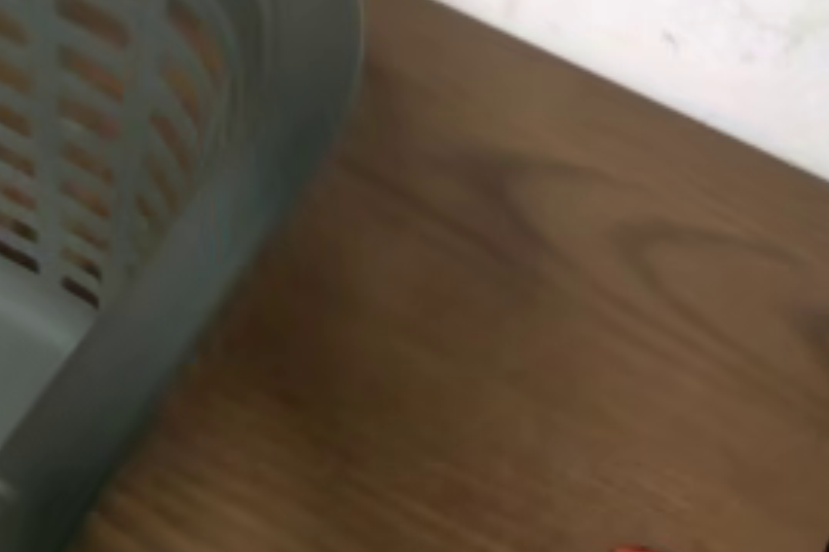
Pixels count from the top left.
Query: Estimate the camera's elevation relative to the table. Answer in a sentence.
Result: The camera is at 17.4 in.
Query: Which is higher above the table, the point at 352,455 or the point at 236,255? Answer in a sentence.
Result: The point at 236,255 is higher.
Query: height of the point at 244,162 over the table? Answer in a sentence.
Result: It's 10.9 in up.
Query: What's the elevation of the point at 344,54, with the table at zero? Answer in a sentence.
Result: It's 10.9 in up.
